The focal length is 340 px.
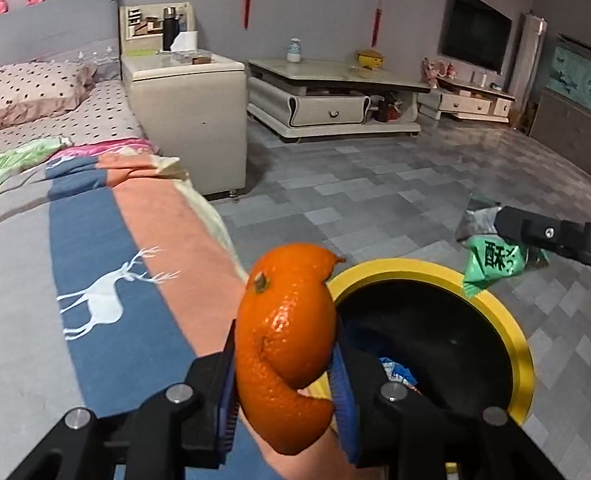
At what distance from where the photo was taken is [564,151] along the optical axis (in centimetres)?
340.0

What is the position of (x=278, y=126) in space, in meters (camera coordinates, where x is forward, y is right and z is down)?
(2.126, -0.106, -0.734)

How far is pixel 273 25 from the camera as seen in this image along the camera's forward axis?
2.184 meters

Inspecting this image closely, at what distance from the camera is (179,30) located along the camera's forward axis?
1561 mm

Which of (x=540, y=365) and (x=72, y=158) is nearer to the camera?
(x=72, y=158)

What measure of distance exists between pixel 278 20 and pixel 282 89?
69.5 cm

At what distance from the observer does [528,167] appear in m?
2.683

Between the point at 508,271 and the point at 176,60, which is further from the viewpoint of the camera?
the point at 176,60

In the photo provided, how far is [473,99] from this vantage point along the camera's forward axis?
11.176 feet

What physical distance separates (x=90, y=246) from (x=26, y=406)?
251mm

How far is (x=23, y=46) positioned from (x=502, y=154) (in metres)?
3.868

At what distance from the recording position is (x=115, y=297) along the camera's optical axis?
359mm

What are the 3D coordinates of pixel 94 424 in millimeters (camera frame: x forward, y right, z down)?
(63, -48, 45)

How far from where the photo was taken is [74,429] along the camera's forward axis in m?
0.058

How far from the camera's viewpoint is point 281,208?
1.505m

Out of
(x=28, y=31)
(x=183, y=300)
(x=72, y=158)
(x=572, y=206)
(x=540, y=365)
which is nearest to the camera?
(x=183, y=300)

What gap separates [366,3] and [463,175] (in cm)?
170.8

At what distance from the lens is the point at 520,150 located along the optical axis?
3119mm

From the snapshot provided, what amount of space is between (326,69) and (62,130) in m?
1.817

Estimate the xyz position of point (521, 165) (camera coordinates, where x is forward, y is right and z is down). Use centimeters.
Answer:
(265.5, 214.4, -70.9)

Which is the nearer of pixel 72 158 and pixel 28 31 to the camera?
pixel 72 158

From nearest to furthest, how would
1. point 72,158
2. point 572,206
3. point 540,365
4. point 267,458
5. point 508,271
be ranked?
point 508,271
point 267,458
point 72,158
point 540,365
point 572,206
